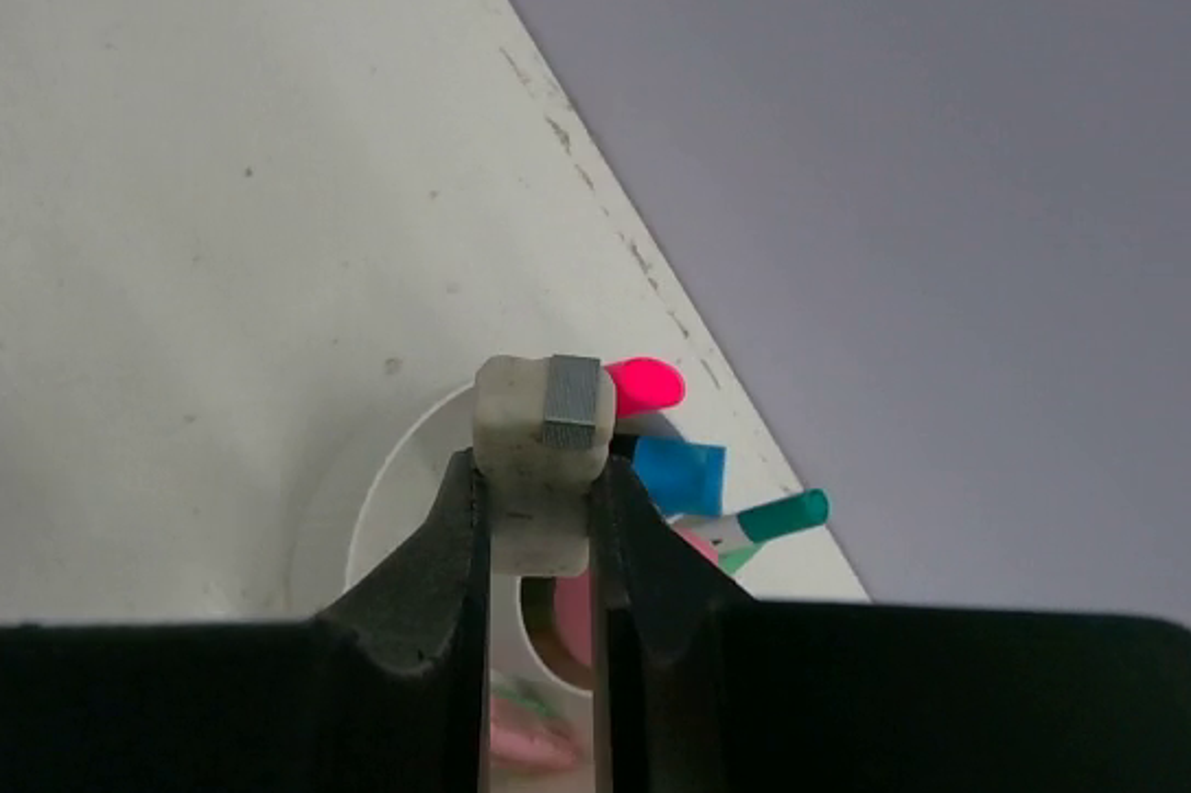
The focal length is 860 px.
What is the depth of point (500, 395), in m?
0.12
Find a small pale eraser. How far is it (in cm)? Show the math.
Position in the image: (546, 412)
Opposite edges: (476, 465), (603, 465)
Span in the image = 603 - 476 = 127 px
Real span ≈ 1.9 cm
Depth = focal length * real span / span in the image = 860 * 1.9 / 127 = 12.9 cm
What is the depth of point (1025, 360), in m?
0.34
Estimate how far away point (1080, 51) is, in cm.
27.1
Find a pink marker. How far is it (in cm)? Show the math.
Position in the image: (646, 384)
Opposite edges: (640, 358), (652, 409)
Span in the image = sqrt((652 - 640)^2 + (409 - 358)^2) = 52 px
Real span ≈ 1.6 cm
Depth = focal length * real span / span in the image = 860 * 1.6 / 52 = 26.5 cm
